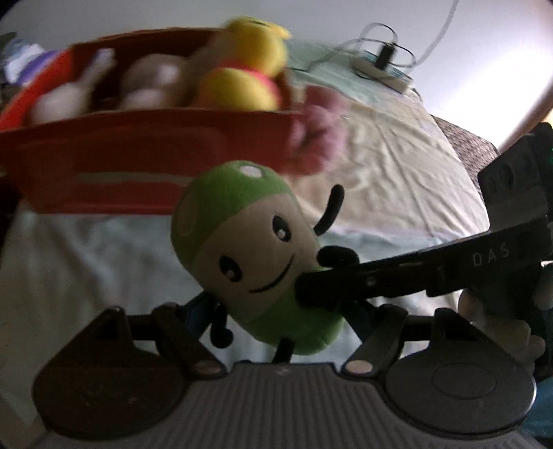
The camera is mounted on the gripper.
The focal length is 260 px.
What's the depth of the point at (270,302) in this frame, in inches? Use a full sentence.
The z-distance from the camera to the point at (270,302) is 4.3in.
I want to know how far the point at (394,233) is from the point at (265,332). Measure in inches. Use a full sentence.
The direct distance between the point at (394,233) and the point at (265,332) works out to 9.5in.
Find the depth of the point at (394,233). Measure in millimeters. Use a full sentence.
Looking through the camera, the point at (394,233) is about 302mm away.
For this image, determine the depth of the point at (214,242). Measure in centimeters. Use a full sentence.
The range from the camera to the point at (214,242) is 10.5cm.
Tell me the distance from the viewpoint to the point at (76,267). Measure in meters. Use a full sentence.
The point at (76,267) appears at a camera distance of 0.188m.
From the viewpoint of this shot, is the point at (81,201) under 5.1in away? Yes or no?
No.
